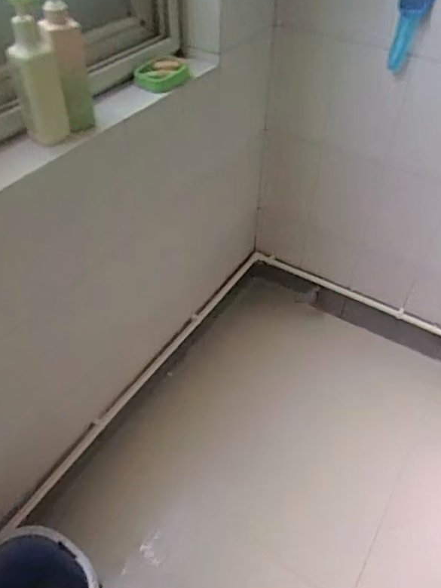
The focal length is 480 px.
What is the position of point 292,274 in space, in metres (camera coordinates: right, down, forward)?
(0.299, -0.082, 1.999)

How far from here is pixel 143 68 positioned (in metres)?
1.153

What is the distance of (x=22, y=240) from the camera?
4.655ft

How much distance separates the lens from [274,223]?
1842mm

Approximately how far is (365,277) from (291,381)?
1.732 ft

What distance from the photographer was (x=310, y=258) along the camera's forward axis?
1.881 m

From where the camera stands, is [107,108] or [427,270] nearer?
[107,108]

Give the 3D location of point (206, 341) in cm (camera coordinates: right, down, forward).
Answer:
(-5.4, 19.1, 192.6)

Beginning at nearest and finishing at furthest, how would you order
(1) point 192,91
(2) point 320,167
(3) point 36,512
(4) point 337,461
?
(1) point 192,91 → (3) point 36,512 → (2) point 320,167 → (4) point 337,461

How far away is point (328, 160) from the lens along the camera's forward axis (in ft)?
5.232

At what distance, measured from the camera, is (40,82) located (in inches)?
36.11

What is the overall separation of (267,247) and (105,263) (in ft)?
2.104

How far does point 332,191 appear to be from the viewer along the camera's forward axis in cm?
167.8

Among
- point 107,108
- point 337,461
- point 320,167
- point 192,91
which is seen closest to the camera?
point 107,108

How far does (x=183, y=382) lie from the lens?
6.159 ft

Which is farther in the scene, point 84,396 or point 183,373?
point 183,373

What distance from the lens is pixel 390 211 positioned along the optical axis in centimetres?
158.6

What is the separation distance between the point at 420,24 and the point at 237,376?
1.332m

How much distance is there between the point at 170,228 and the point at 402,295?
34.48 inches

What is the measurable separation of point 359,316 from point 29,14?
1.485 m

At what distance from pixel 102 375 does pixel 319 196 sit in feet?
3.126

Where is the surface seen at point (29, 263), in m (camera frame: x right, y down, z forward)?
(-0.569, -0.090, 1.455)

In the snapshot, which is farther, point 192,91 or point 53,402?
point 53,402
